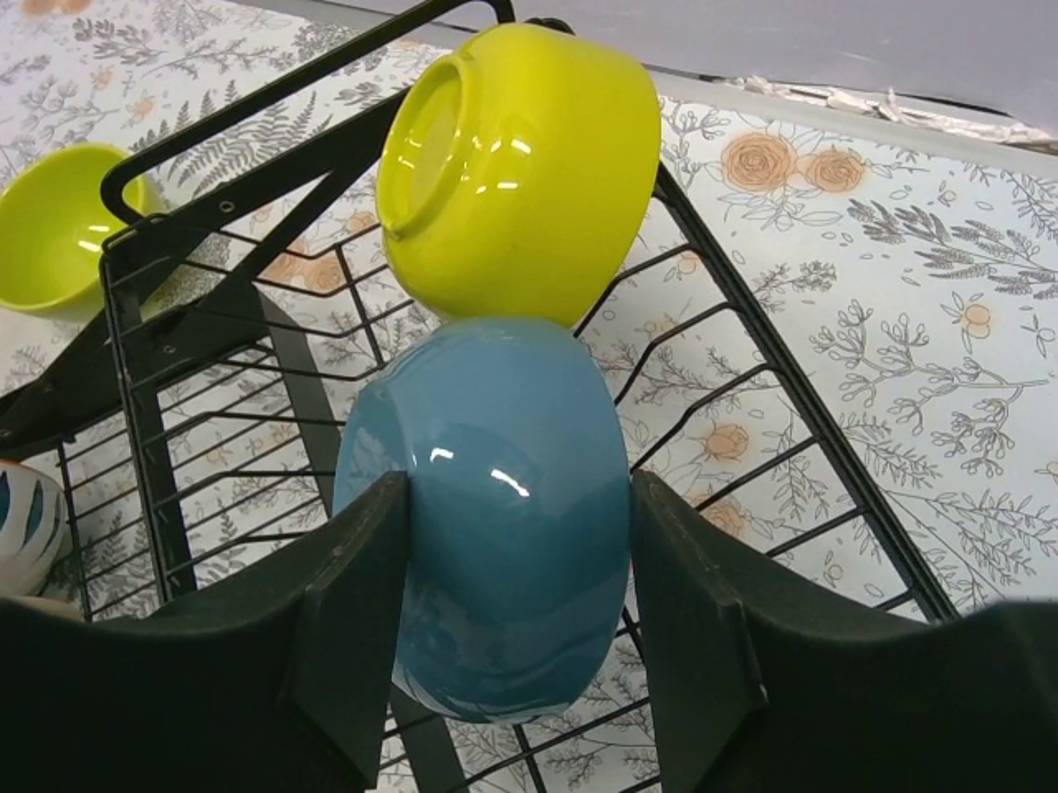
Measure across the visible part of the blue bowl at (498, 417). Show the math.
True size ≈ 9.3 cm
Opposite edges: (481, 319), (481, 721)
Size in pixels = 721 - 319 = 402 px
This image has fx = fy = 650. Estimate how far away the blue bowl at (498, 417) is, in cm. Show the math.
Depth = focal length * true size / size in pixels = 650 * 9.3 / 402 = 15.0 cm
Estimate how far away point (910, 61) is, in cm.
34.7
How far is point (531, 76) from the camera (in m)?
0.183
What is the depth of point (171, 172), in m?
0.446
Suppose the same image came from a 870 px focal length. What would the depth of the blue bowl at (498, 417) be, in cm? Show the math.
Depth = focal length * true size / size in pixels = 870 * 9.3 / 402 = 20.1 cm
